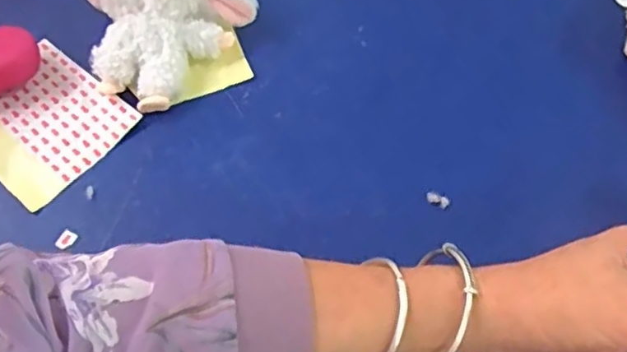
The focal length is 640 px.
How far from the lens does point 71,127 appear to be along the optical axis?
0.450m

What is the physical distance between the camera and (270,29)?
49.1cm

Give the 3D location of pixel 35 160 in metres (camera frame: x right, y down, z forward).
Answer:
(-0.194, -0.011, 0.435)

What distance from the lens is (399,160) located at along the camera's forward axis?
44.2cm

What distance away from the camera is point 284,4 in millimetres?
506

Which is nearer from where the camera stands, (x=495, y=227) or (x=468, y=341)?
(x=468, y=341)

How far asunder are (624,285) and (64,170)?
1.122ft

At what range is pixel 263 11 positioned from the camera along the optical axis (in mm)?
493

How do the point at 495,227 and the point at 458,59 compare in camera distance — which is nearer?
the point at 495,227

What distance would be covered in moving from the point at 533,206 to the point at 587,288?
0.113 metres

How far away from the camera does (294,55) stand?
480 millimetres

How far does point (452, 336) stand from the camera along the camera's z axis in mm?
331

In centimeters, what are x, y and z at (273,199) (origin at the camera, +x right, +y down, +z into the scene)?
(-2.7, 1.6, 42.9)

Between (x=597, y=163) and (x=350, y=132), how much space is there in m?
0.165

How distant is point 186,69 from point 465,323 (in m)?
0.262

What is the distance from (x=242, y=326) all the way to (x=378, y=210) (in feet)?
0.476

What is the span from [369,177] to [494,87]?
0.119m

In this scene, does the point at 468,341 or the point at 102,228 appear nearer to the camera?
the point at 468,341

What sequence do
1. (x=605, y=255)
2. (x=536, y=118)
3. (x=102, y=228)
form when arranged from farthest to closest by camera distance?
(x=536, y=118)
(x=102, y=228)
(x=605, y=255)

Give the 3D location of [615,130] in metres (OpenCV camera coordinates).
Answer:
(0.205, -0.032, 0.454)

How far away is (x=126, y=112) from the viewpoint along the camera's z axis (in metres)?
0.448

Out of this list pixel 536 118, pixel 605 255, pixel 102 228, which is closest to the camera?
pixel 605 255

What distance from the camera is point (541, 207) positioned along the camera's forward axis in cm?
42.2
